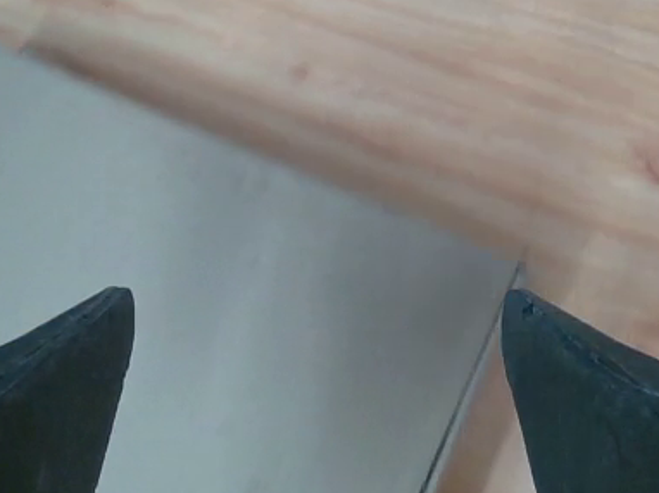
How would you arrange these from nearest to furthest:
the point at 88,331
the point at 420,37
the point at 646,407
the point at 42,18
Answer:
the point at 646,407 < the point at 88,331 < the point at 420,37 < the point at 42,18

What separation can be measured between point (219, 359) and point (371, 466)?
0.062 meters

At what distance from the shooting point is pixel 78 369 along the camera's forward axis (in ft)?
0.384

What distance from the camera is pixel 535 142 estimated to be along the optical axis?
273 millimetres

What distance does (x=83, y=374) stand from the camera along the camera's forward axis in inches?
4.72

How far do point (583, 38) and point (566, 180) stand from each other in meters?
0.059

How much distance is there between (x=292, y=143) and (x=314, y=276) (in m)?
0.087

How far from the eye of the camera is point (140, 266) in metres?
0.243

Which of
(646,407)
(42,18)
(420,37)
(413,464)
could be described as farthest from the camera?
(42,18)

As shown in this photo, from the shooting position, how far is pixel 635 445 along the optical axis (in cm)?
8.8

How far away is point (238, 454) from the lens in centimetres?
22.9

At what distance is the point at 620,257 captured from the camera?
0.868 feet

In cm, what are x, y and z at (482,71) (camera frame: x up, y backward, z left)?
(7.4, -27.9, -6.4)

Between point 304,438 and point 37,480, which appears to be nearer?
point 37,480

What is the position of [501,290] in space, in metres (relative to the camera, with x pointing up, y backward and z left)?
(-0.014, -0.214, -0.054)

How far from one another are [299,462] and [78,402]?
0.396 feet

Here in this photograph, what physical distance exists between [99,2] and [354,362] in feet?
0.717

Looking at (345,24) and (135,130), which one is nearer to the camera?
(135,130)

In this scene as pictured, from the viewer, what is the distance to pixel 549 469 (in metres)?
0.121

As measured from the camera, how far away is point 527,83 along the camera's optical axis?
27.5 centimetres

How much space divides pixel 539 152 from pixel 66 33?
8.99 inches

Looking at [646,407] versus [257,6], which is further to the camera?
[257,6]

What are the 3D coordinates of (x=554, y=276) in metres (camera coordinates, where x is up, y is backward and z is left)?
(-0.012, -0.269, -0.090)
